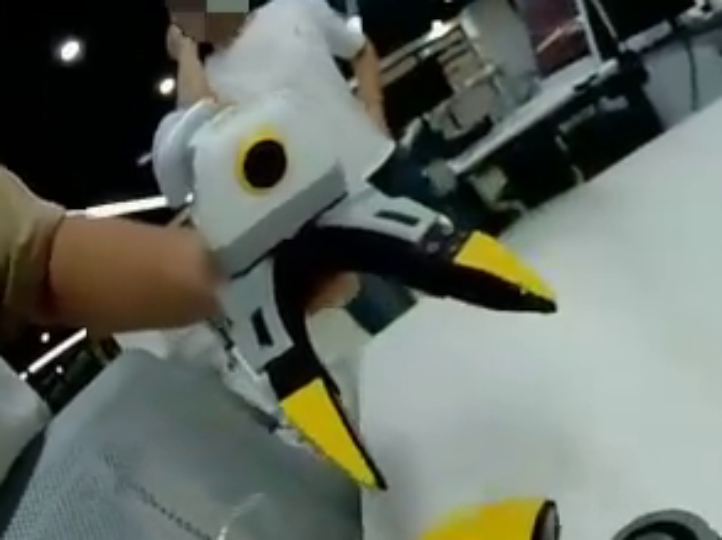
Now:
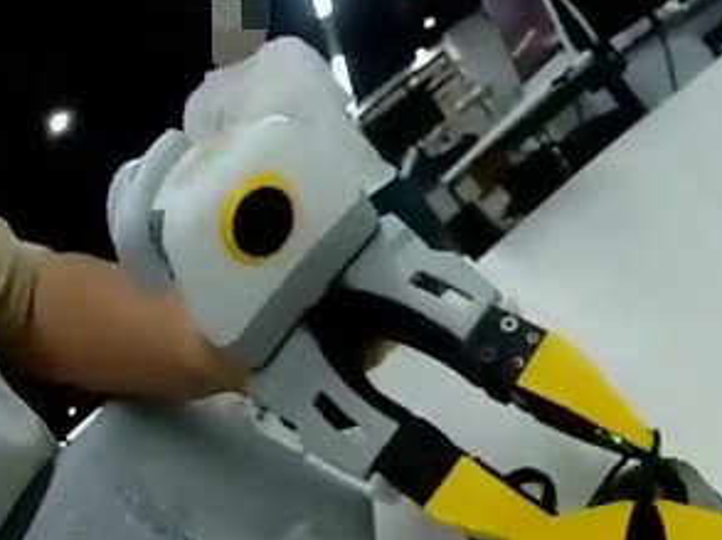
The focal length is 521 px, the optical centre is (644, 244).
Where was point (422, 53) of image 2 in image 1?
[438, 24]
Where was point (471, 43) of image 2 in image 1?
[490, 23]
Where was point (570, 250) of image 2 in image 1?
[571, 264]
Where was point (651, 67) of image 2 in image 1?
[671, 78]
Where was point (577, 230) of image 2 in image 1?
[580, 243]
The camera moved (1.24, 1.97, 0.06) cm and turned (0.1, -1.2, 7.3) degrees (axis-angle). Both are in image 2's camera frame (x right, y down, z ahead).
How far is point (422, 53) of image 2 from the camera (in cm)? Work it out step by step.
Same point in image 1: (438, 24)
Lens distortion: too large to triangulate
Depth by eye ≈ 379.2 cm
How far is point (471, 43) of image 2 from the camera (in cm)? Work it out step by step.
Same point in image 1: (490, 23)
Lens distortion: too large to triangulate
Depth by eye ≈ 388.3 cm
